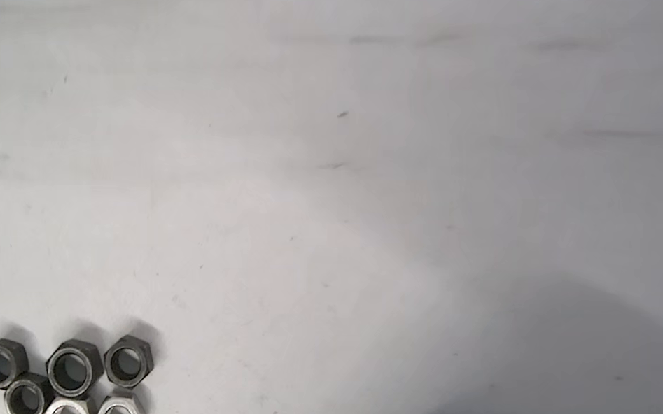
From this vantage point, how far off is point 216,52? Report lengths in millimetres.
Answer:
216 mm.
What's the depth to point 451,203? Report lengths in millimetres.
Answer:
226 mm.
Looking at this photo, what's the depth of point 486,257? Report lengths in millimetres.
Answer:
226 mm.
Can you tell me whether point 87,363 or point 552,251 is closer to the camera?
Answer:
Point 87,363.
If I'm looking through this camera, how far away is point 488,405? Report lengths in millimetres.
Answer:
220 mm.
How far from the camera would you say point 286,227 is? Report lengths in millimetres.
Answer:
213 mm.
